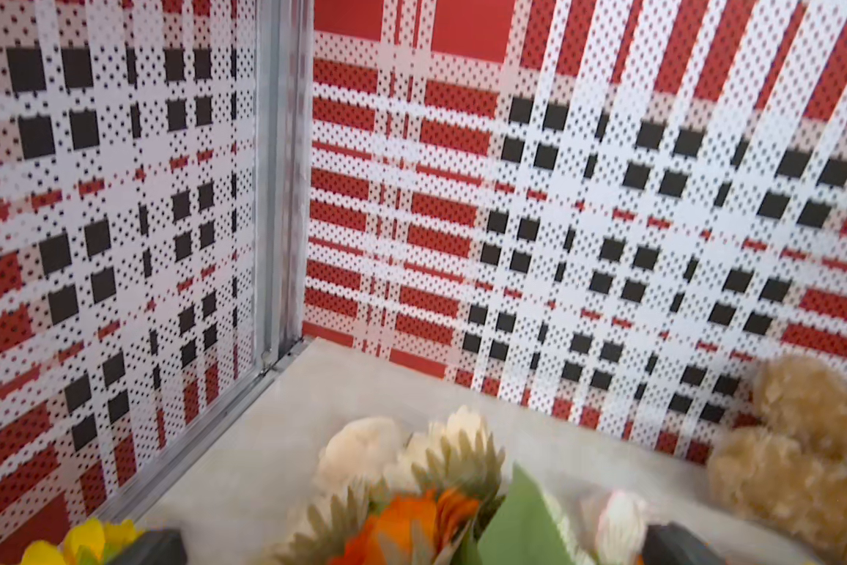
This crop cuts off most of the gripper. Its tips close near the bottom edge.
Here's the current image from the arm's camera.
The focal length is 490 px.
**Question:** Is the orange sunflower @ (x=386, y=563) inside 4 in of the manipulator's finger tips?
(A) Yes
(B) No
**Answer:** B

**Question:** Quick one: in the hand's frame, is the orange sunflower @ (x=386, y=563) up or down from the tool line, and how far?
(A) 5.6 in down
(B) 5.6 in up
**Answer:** A

